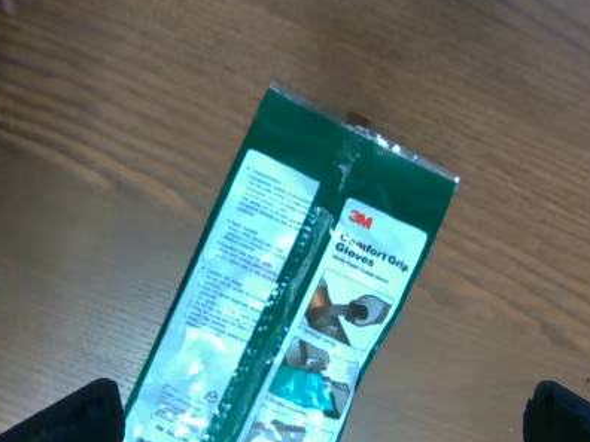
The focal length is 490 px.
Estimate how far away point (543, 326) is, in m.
0.335
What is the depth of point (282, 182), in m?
0.304
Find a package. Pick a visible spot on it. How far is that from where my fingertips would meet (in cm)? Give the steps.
Where the fingertips would meet: at (316, 408), depth ≈ 9.5 cm
Package: at (315, 243), depth ≈ 30.6 cm
Ahead = object depth − fingertip depth = 30.6 − 9.5 = 21.1 cm
Right of the fingertips ≈ -0.3 cm
Down from the fingertips ≈ -3.0 cm
Straight-line distance = √(ahead² + right² + down²) = √(21.1² + (-0.3)² + (-3.0)²) = 21.3 cm
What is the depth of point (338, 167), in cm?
30.9
